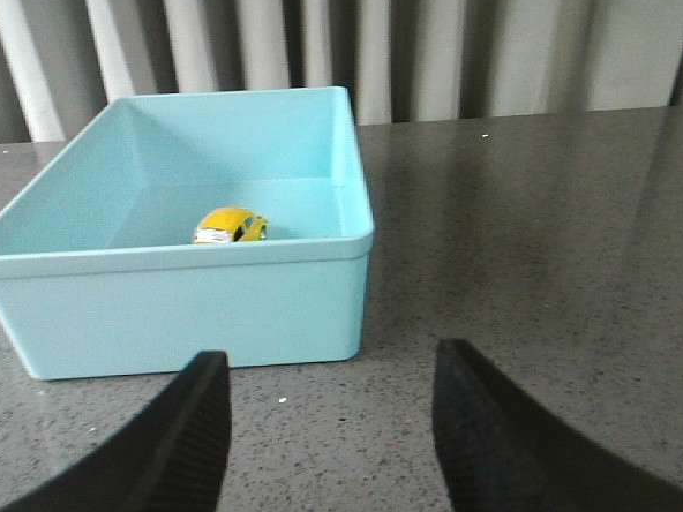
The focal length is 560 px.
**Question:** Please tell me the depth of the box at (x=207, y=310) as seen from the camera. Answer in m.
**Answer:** 0.342m from the camera.

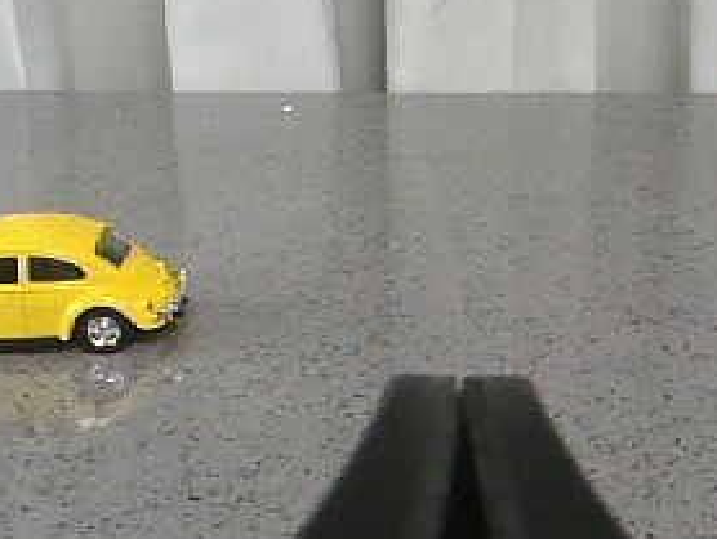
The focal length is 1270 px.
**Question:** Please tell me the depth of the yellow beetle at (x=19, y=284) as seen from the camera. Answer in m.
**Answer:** 0.449m from the camera.

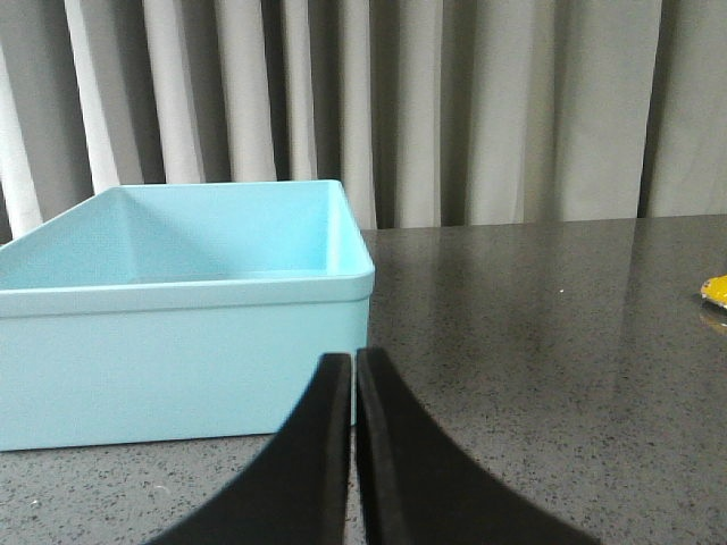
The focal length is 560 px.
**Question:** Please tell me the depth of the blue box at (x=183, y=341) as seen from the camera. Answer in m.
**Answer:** 0.300m from the camera.

